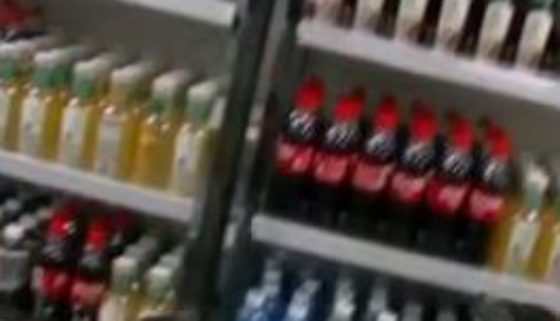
How far does the point at [446, 222] lie from the point of view of this shot? In cm, please. A rough figure will do.
=> 126 centimetres
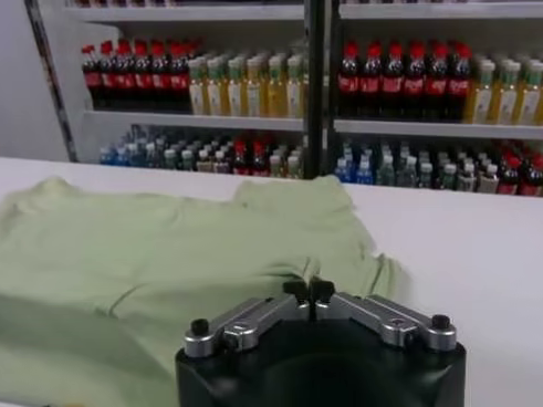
How far does the point at [243, 150] lie from the point of view of this shot? In cm, please. A rough figure will do.
=> 143 centimetres
